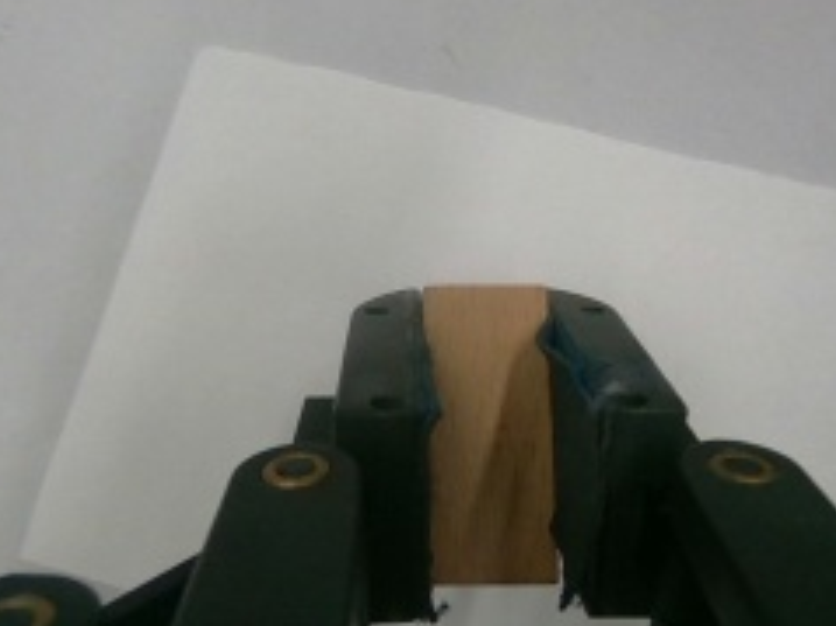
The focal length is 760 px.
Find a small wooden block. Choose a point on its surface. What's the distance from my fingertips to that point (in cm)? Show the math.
Where the fingertips would meet: at (471, 373), depth: about 10.8 cm
Small wooden block: at (491, 435), depth: about 10.0 cm
Forward = object depth - fingertip depth = 10.0 - 10.8 = -0.8 cm
Right of the fingertips: about 0.2 cm
Down from the fingertips: about 0.8 cm
Straight-line distance = sqrt(forward^2 + right^2 + down^2) = sqrt((-0.8)^2 + 0.2^2 + 0.8^2) = 1.1 cm
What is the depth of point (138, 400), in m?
0.138
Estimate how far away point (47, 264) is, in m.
0.142
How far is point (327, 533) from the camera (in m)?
0.068
